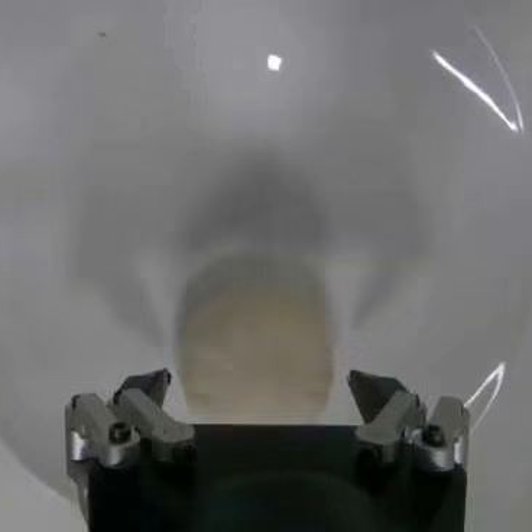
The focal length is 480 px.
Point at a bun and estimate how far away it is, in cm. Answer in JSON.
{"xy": [255, 333], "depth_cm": 25.7}
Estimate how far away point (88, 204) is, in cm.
24.1
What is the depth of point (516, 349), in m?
0.277
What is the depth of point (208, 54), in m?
0.245
